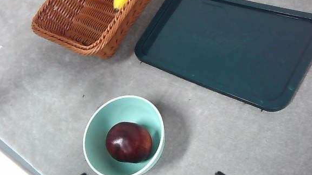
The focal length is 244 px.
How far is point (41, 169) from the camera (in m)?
0.423
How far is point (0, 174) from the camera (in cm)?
44.8
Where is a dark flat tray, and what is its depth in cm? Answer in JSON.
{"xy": [228, 47], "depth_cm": 38.7}
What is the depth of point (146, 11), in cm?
47.5
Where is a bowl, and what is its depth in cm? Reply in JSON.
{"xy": [96, 139], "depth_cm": 35.9}
